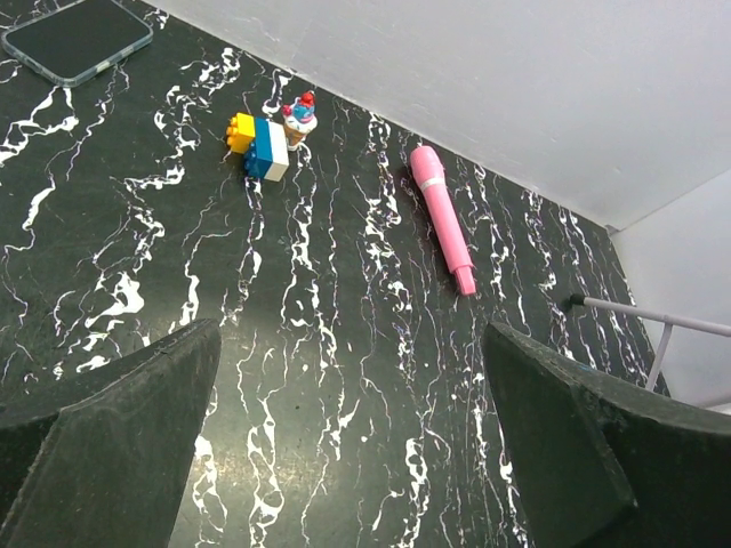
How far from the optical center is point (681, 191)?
34.16 inches

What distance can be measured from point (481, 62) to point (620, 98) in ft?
0.787

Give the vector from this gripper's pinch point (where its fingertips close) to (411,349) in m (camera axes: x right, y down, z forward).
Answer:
(0.065, 0.066, 0.371)

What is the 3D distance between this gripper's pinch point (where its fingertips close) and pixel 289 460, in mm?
285

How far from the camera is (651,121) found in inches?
28.71

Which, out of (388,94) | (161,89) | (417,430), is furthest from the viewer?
(388,94)

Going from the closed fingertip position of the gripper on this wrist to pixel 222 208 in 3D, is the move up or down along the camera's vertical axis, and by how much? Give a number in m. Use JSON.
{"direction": "up", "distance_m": 0.092}

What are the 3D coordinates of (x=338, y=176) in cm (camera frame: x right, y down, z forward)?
(-2.5, -13.5, 59.8)

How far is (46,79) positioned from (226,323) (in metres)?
0.309

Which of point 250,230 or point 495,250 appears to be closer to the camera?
point 250,230

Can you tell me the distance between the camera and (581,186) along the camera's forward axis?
2.825 ft

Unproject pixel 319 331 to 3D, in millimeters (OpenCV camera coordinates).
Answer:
(-40, 56, 469)

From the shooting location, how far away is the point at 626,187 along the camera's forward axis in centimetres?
86.0

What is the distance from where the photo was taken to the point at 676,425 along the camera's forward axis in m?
0.066

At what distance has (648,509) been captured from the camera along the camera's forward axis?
2.67 inches

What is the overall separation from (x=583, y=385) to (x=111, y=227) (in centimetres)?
42.2

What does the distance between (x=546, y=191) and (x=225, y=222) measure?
0.656 m

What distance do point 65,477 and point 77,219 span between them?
1.277 feet

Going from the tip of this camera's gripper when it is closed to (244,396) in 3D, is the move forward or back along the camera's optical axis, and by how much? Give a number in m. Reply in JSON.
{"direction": "forward", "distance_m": 0.247}

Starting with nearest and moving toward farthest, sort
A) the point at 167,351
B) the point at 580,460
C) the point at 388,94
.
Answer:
1. the point at 580,460
2. the point at 167,351
3. the point at 388,94

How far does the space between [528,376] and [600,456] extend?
0.033 metres

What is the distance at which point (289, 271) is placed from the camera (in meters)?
0.485

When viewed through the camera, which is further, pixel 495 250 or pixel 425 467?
pixel 495 250

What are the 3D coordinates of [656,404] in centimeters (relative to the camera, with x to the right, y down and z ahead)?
(5.4, 2.3, 8.0)

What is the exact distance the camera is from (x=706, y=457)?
56 mm

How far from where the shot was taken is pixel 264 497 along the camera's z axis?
36.5 centimetres
